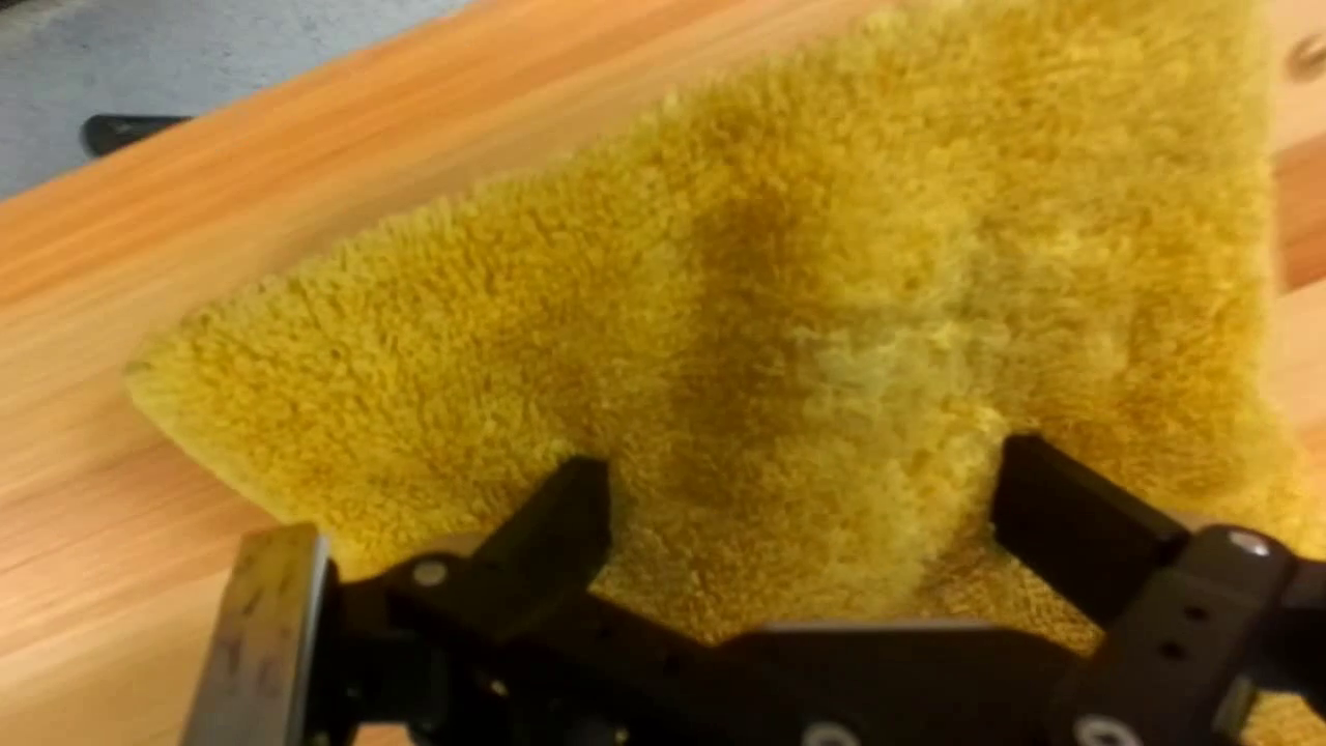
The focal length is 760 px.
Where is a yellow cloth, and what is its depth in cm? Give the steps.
Location: (745, 342)
Opposite edges: (165, 433), (1265, 294)
Apparent span = √((1265 − 165)² + (433 − 294)²) = 1109 px
Physical span ≈ 20.2 cm
Distance = focal length × physical span ÷ apparent span = 760 × 20.2 ÷ 1109 = 13.8 cm
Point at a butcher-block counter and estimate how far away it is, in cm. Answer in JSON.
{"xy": [414, 124], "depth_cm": 13.1}
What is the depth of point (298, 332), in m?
0.13
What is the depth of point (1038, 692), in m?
0.09
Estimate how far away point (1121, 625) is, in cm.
8.8
